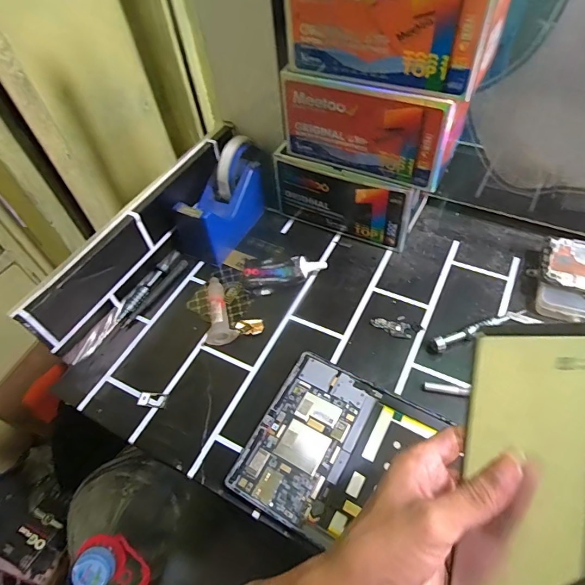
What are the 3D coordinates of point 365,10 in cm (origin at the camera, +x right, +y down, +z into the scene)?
(6.0, -23.2, 33.5)

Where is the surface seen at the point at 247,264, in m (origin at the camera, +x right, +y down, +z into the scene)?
(-0.055, -0.034, 0.500)

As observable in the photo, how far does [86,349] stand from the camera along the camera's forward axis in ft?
1.47

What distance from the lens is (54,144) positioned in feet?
2.25

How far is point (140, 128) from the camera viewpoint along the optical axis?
37.13 inches

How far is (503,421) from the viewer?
253mm

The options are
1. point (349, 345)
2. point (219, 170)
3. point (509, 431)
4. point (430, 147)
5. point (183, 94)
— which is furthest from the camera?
point (183, 94)

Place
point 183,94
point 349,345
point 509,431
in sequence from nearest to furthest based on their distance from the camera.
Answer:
point 509,431 < point 349,345 < point 183,94

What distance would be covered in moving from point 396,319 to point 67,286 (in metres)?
0.34

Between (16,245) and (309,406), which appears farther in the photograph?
(16,245)

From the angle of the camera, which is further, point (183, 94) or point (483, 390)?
point (183, 94)

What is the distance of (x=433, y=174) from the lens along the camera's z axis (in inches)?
16.28

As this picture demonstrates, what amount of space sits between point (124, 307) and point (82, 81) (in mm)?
549

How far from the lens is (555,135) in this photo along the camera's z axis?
0.43 metres

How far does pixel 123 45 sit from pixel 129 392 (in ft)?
2.46

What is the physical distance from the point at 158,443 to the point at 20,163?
62.2cm

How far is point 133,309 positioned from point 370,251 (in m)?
0.29

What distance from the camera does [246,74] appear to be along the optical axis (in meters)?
0.54

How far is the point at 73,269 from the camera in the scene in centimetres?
41.1

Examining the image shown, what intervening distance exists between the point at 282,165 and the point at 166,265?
19.2 cm

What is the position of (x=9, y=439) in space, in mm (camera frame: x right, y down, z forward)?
(-725, 377, 1043)

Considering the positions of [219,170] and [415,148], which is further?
[219,170]

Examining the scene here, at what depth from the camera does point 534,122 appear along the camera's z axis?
0.43 m
